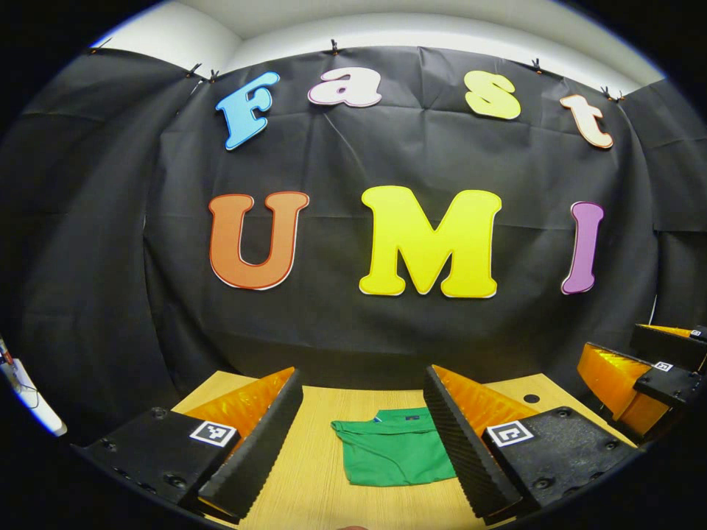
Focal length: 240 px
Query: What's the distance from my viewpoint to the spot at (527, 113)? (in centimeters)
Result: 39.2 centimeters
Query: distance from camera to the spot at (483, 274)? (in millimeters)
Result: 483 millimeters
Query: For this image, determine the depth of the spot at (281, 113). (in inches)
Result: 18.9 inches
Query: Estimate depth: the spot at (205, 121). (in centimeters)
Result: 48.3 centimeters
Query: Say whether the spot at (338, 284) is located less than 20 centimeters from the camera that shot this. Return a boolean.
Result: false
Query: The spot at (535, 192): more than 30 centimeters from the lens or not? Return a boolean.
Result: true
